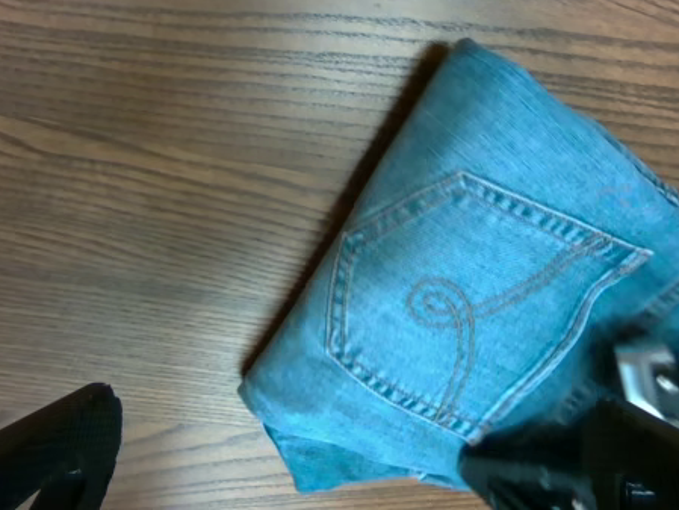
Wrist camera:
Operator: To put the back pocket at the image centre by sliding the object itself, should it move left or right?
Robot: left
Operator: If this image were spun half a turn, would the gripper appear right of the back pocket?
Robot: yes
